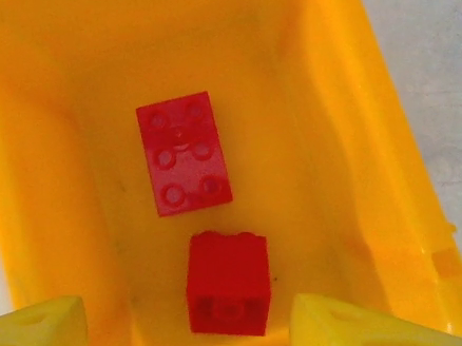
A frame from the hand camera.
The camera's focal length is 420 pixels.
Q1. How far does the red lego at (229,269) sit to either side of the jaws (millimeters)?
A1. 18 right

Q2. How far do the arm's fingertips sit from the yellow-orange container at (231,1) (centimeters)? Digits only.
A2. 12.7

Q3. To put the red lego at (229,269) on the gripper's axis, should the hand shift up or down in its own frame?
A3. down

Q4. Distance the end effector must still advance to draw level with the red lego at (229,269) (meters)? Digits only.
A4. 0.061

